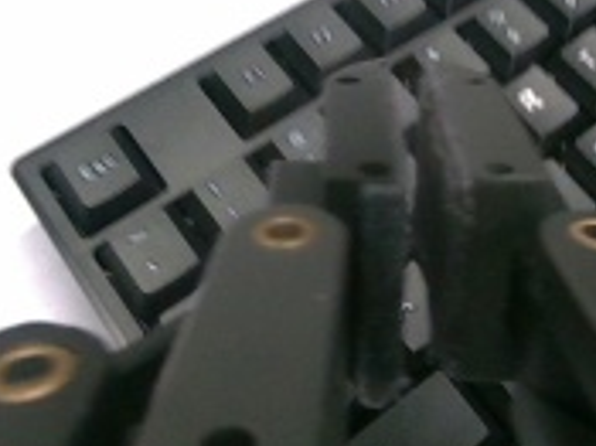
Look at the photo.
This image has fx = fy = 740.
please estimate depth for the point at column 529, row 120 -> about 154mm
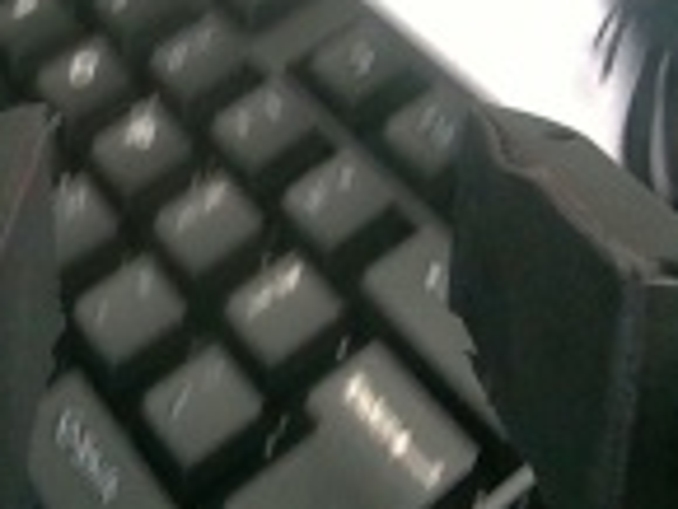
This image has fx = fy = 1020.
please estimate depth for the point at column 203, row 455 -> about 146mm
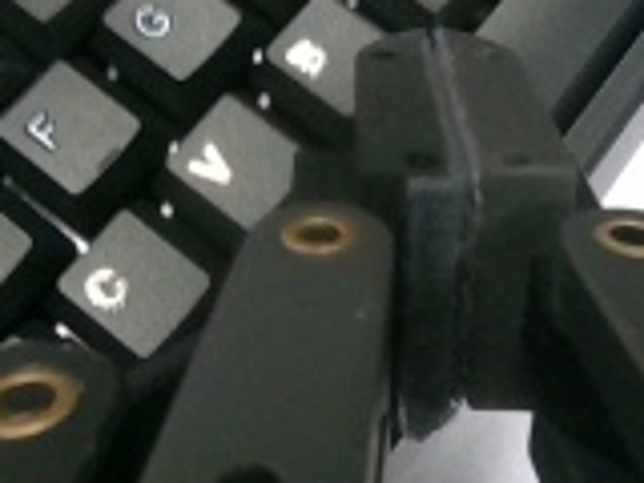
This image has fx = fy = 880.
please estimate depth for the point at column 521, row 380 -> about 85mm
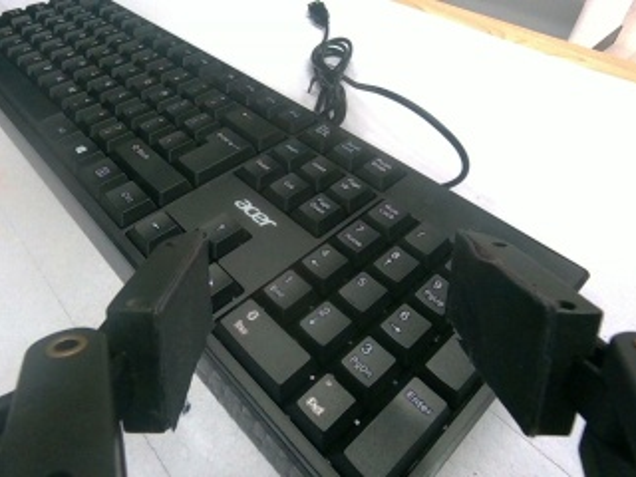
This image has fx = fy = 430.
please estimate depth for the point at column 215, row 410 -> about 144mm
